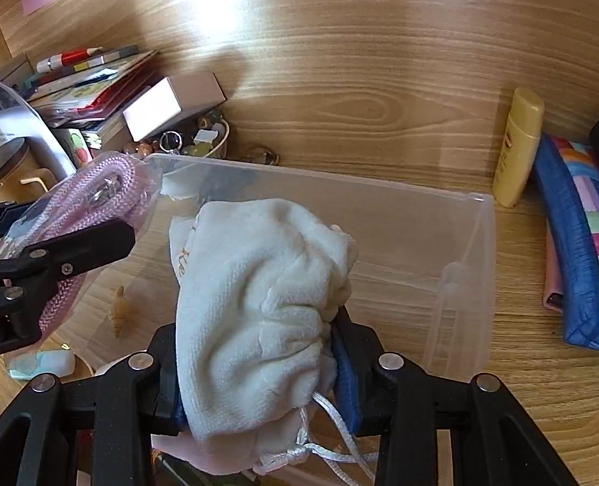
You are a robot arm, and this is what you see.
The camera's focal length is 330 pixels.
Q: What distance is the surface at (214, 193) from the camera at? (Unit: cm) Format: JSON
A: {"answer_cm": 26.2}
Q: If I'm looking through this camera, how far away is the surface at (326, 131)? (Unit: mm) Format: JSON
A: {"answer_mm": 315}
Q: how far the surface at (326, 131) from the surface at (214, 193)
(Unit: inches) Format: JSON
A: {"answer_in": 5.1}
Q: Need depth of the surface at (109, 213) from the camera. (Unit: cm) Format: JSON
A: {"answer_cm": 13.1}
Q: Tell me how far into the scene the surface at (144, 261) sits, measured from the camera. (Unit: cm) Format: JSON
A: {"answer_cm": 27.3}
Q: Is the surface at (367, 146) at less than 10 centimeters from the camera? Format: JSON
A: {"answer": false}
